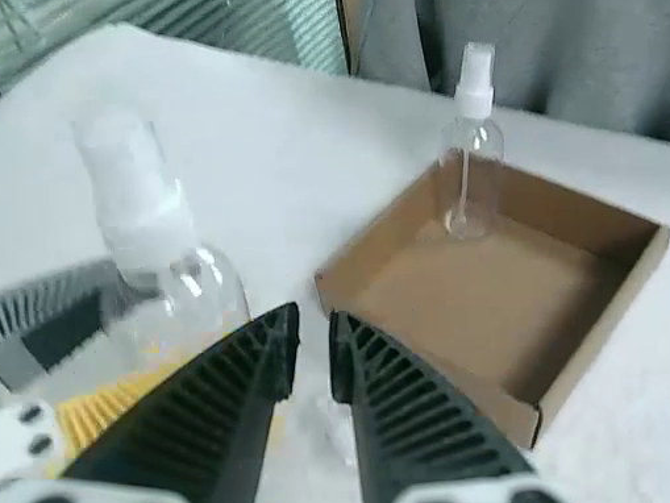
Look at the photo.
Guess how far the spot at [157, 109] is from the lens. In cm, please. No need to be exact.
59
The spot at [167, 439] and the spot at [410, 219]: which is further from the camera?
spot at [410, 219]
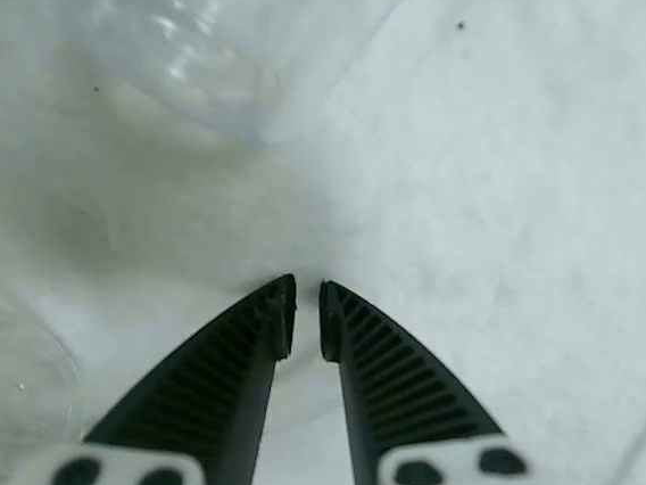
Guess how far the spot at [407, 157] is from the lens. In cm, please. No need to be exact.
12
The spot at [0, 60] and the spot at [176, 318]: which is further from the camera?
spot at [176, 318]
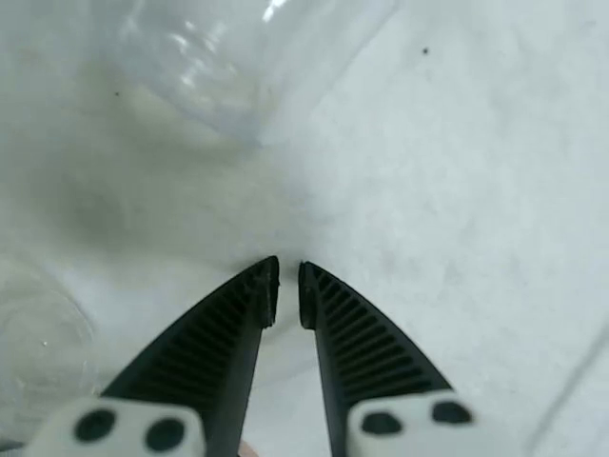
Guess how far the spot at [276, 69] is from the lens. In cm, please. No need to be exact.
11
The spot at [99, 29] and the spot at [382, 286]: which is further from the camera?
spot at [382, 286]
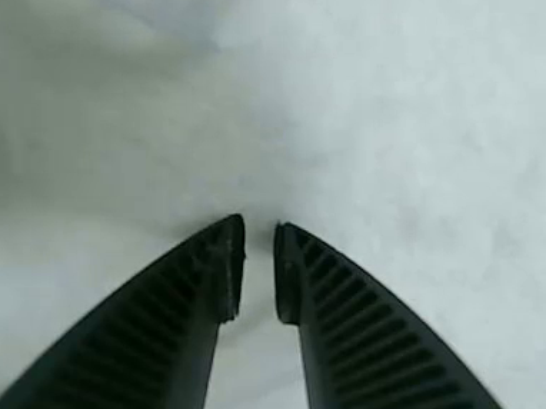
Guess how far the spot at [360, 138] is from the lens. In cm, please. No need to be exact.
13
